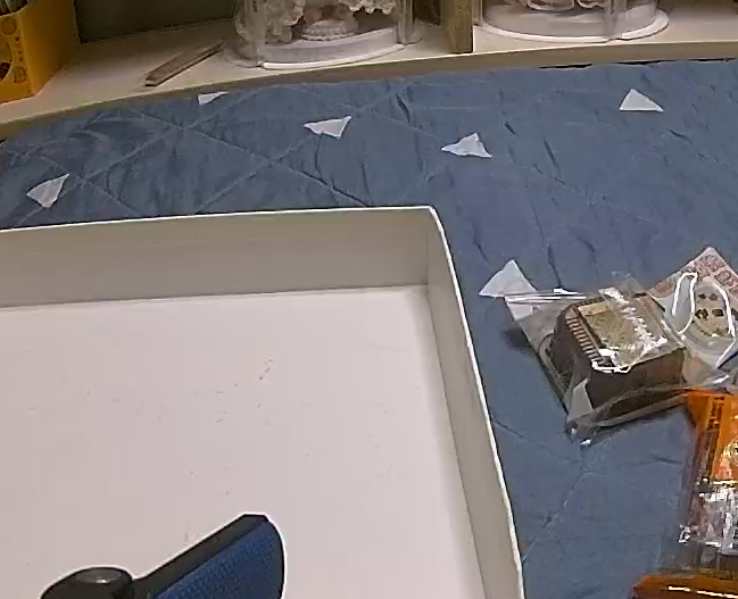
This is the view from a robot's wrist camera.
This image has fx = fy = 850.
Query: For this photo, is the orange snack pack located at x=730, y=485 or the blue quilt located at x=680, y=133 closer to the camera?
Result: orange snack pack
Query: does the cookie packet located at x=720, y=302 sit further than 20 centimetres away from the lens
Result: Yes
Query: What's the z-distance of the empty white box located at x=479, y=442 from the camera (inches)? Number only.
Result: 13.3
